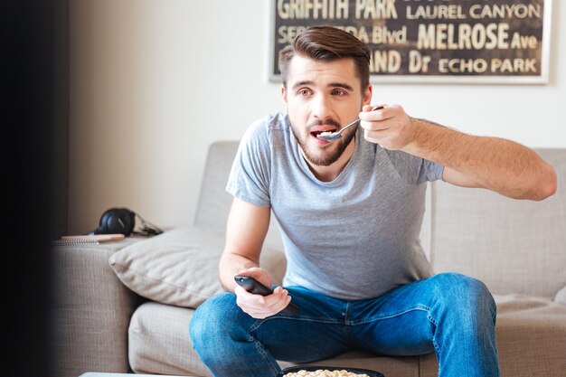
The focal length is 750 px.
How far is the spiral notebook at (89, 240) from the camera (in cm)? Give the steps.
Opposite edges: (54, 241), (125, 237)
Real span ≈ 21.3 cm
Span in the image = √((125 - 54)² + (241 - 237)²) = 71 px
Distance = focal length · real span / span in the image = 750 · 21.3 / 71 = 225.0 cm
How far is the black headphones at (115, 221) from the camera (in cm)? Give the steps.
Opposite edges: (89, 233), (135, 213)
Real span ≈ 17.0 cm
Span in the image = √((135 - 89)² + (233 - 213)²) = 50 px
Distance = focal length · real span / span in the image = 750 · 17.0 / 50 = 255.0 cm
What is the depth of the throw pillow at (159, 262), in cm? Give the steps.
Opposite edges: (109, 262), (218, 262)
Real span ≈ 30.8 cm
Span in the image = 218 - 109 = 109 px
Distance = focal length · real span / span in the image = 750 · 30.8 / 109 = 211.9 cm
